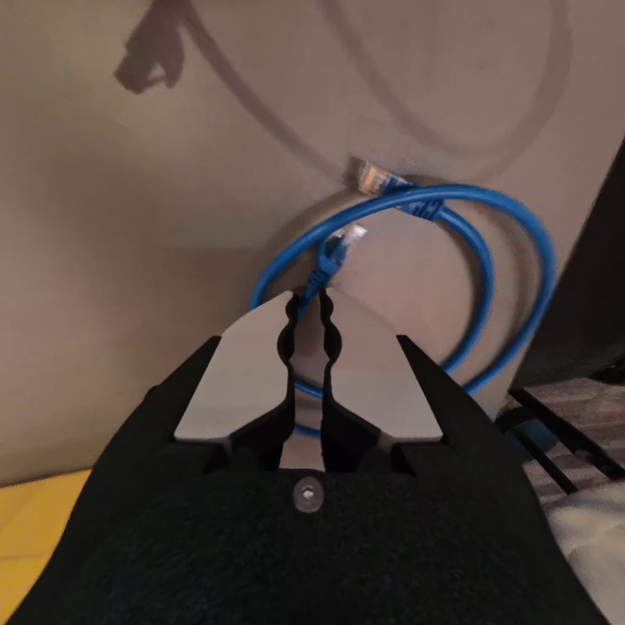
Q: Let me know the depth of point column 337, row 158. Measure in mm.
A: 119 millimetres
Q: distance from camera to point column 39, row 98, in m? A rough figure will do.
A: 0.10 metres
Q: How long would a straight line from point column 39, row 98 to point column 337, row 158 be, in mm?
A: 115 millimetres
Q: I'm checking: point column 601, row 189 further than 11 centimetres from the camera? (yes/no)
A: yes
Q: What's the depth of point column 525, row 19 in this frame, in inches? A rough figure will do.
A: 4 inches
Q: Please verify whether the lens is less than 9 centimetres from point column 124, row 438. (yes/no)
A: yes
